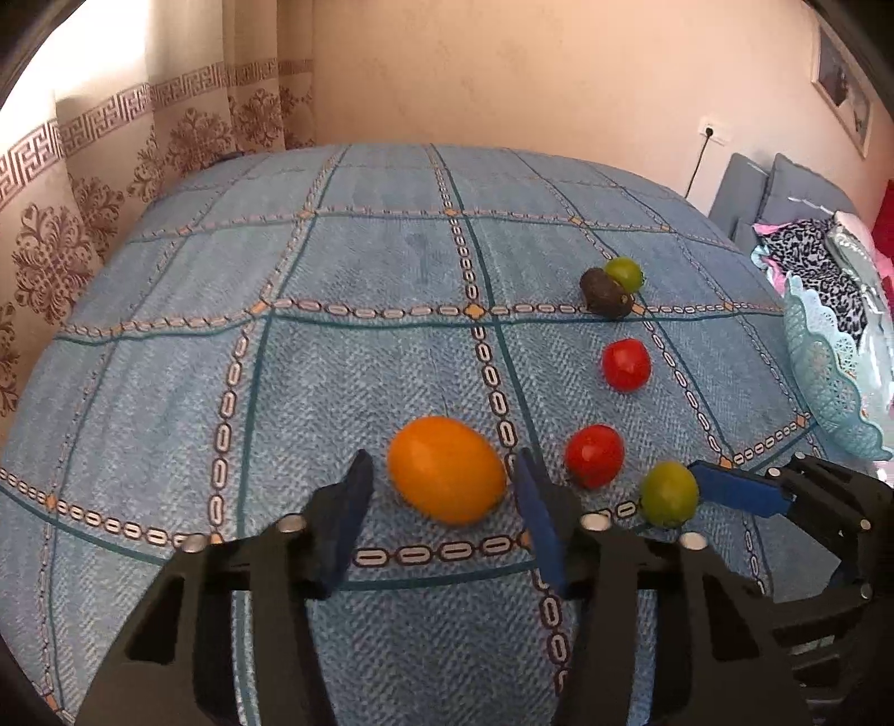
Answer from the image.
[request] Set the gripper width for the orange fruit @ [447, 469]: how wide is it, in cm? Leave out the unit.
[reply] 4
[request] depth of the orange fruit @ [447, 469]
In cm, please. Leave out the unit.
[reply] 11
